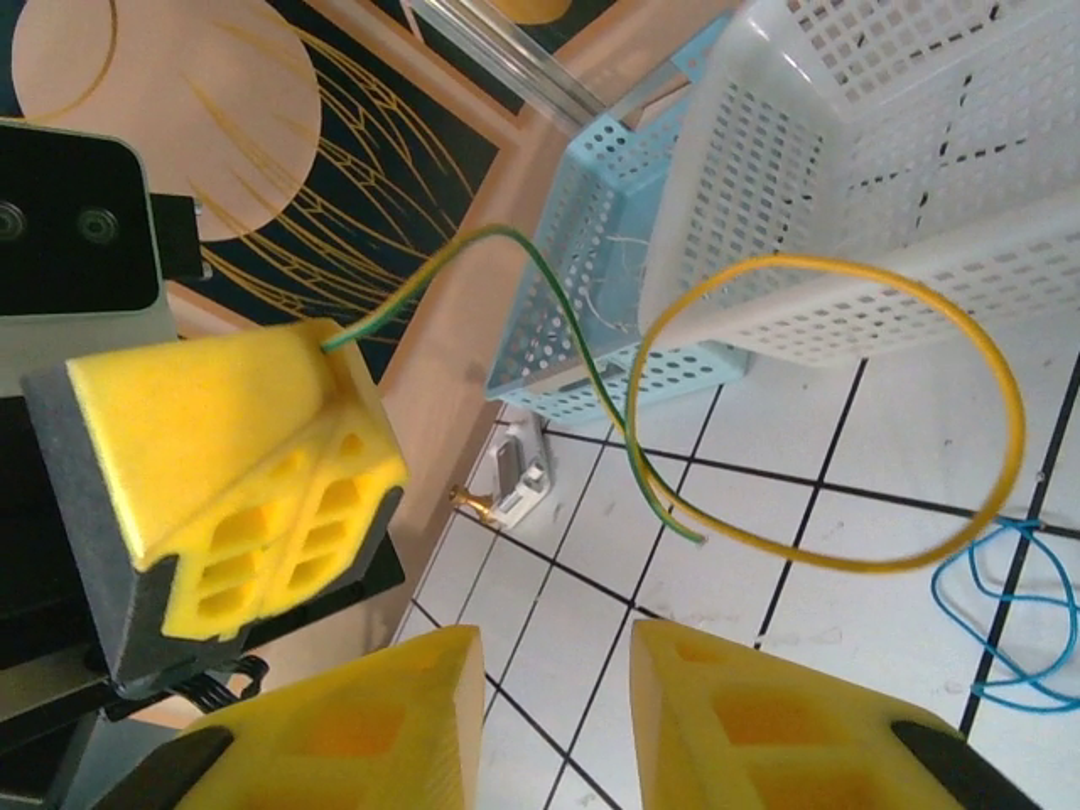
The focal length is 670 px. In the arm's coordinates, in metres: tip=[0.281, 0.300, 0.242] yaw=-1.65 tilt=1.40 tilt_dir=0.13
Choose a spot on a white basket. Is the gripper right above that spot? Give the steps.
White basket: at (898, 135)
Spot straight below the gripper: below the picture
Offset right in the picture ≈ 0.094 m
Offset up in the picture ≈ 0.369 m
Picture right, in the arm's axes = (cos(yaw), sin(yaw)) = (cos(-1.65), sin(-1.65)) = (-0.079, -0.997)
Picture up, in the arm's axes = (-sin(yaw), cos(yaw)) = (0.997, -0.079)
Move = offset right × picture right + offset up × picture up = 0.094 × (-0.079, -0.997) + 0.369 × (0.997, -0.079) = (0.360, -0.123) m
Target = tip + move = (0.281, 0.300) + (0.360, -0.123) = (0.641, 0.177) m
Length of the move = √(0.360² + (-0.123)²) = 0.380 m
Lined up (within 0.02 m)? 0.380 ≥ 0.02, so no
